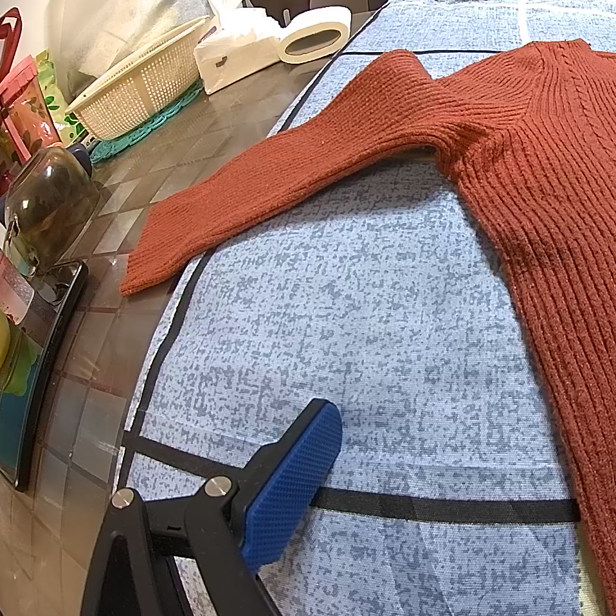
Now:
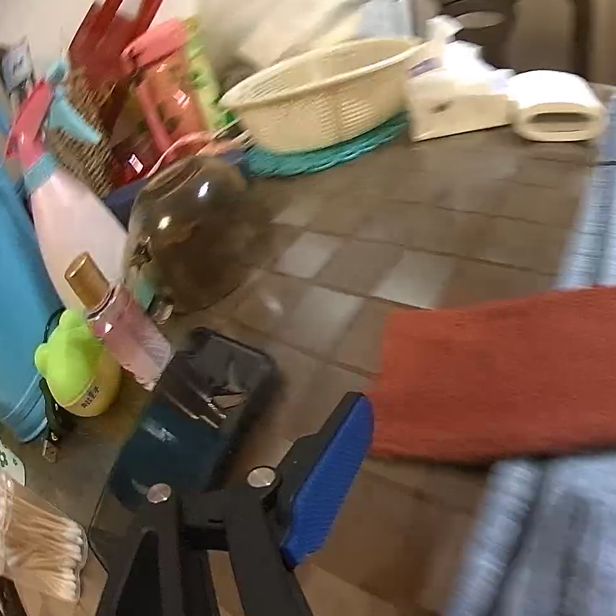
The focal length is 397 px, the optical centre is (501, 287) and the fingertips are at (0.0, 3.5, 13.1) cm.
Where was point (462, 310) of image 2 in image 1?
[195, 185]
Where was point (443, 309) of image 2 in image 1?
[185, 190]
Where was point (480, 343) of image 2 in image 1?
[197, 199]
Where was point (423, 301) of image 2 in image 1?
[175, 192]
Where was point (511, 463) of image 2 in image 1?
[189, 263]
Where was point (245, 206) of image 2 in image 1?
[86, 185]
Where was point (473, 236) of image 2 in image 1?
[224, 142]
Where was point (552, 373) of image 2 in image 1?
[227, 196]
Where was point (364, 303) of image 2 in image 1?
[145, 209]
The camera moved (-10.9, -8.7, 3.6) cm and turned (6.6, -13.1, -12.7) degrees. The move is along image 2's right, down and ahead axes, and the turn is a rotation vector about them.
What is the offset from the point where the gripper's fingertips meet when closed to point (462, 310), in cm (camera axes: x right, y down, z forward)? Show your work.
Match in image 1: (195, 185)
Lens distortion: too large to triangulate
Depth by eye ~ 19.5 cm
Right of the camera = (x - centre x) * depth / focal length = (462 - 501) * 19.5 / 397 = -1.9 cm
Down from the camera = (y - centre y) * depth / focal length = (310 - 287) * 19.5 / 397 = 1.1 cm
Offset = (right, down, depth) - fingertips = (-1.9, 1.1, 19.5) - (0.0, 3.5, 13.1) = (-1.9, -2.4, 6.4) cm
If I closed now, would that point be between the fingertips? no
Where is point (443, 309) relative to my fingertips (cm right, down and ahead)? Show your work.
Match in image 1: (185, 190)
Lens distortion: too large to triangulate
Depth by eye ~ 19.7 cm
Right of the camera = (x - centre x) * depth / focal length = (443 - 501) * 19.7 / 397 = -2.9 cm
Down from the camera = (y - centre y) * depth / focal length = (309 - 287) * 19.7 / 397 = 1.1 cm
Offset = (right, down, depth) - fingertips = (-2.9, 1.1, 19.7) - (0.0, 3.5, 13.1) = (-2.9, -2.4, 6.6) cm
If I closed now, would that point be between the fingertips? no
